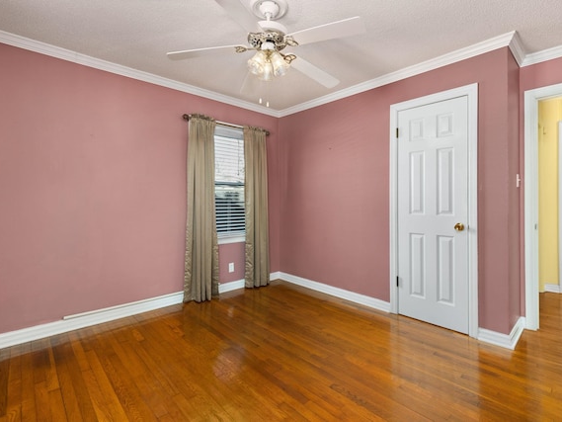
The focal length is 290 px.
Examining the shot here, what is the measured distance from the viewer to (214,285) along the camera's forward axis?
363 cm

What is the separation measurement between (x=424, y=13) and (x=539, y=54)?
4.54 feet

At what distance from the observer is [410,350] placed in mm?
2380

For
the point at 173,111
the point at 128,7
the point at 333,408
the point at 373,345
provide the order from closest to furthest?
the point at 333,408 → the point at 128,7 → the point at 373,345 → the point at 173,111

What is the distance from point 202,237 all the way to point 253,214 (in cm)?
82

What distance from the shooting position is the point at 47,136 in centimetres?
260

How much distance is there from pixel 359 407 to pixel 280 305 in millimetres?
1740

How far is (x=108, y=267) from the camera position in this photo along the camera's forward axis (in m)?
2.95

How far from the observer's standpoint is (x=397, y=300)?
3.11m

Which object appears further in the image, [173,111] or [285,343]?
[173,111]

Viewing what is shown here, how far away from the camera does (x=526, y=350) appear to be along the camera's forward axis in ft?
7.77

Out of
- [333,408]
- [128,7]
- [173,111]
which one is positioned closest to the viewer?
[333,408]

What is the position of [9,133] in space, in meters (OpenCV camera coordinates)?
(-2.29, -0.65, 2.42)

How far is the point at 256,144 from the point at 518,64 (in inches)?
115

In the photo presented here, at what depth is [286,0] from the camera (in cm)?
191

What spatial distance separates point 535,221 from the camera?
2725 mm

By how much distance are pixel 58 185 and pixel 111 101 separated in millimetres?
983

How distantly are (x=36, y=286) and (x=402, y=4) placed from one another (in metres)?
3.70

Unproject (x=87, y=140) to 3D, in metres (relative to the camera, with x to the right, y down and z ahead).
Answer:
(-1.89, -0.68, 2.81)

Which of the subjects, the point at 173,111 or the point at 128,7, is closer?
the point at 128,7

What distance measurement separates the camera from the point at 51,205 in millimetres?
2624

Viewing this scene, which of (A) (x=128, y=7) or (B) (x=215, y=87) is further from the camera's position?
(B) (x=215, y=87)

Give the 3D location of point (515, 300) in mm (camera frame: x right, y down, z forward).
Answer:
(2116, 813, 2620)
